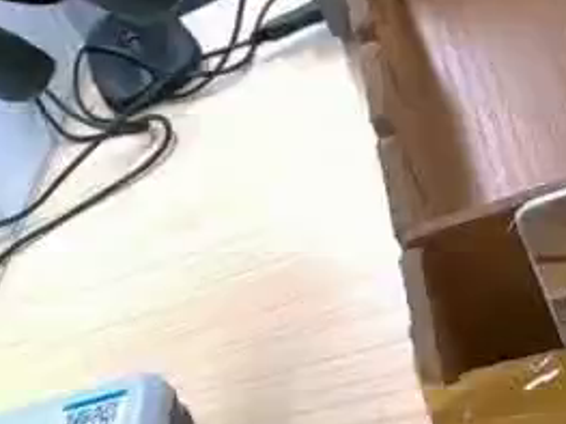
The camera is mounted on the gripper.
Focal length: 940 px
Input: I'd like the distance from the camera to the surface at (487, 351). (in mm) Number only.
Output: 166
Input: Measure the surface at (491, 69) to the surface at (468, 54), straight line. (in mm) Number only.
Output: 8
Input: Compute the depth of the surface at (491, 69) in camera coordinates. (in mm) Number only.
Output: 223
